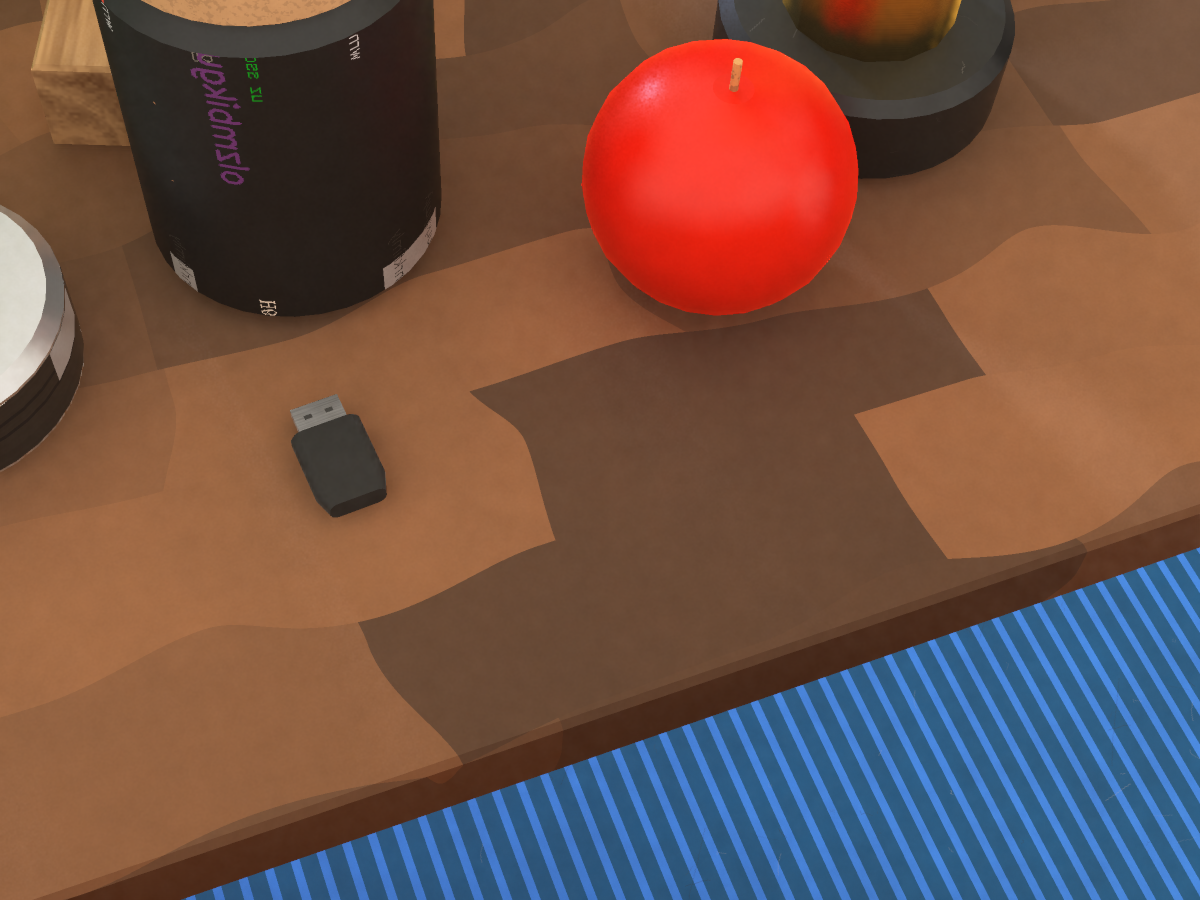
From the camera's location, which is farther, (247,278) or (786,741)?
(786,741)

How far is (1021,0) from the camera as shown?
0.60 meters

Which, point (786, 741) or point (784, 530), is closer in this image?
point (784, 530)

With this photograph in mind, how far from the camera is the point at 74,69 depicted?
52.0 centimetres

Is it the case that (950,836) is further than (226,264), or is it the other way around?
(950,836)

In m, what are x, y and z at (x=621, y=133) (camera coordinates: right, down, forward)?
(0.006, -0.087, 0.481)

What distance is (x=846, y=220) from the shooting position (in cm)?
49.3

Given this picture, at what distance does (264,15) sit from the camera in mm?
416

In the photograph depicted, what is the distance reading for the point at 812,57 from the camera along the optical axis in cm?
53.6

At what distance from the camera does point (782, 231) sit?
0.47m

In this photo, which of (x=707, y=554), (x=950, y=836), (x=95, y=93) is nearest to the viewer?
(x=707, y=554)

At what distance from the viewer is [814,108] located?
48.0 cm

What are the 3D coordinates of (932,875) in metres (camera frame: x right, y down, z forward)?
(0.256, 0.328, 1.352)

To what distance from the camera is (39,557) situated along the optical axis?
0.47 metres

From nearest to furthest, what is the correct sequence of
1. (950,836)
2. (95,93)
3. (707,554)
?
(707,554) → (95,93) → (950,836)

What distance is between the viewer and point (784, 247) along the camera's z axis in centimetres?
47.9

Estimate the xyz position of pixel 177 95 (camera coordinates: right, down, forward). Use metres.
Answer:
(-0.105, -0.088, 0.438)

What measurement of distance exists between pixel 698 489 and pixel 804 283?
0.07 m

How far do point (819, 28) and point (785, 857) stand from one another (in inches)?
36.81

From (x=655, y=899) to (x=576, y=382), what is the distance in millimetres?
898

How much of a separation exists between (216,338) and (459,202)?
87 mm

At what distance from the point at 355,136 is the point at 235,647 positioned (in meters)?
0.14
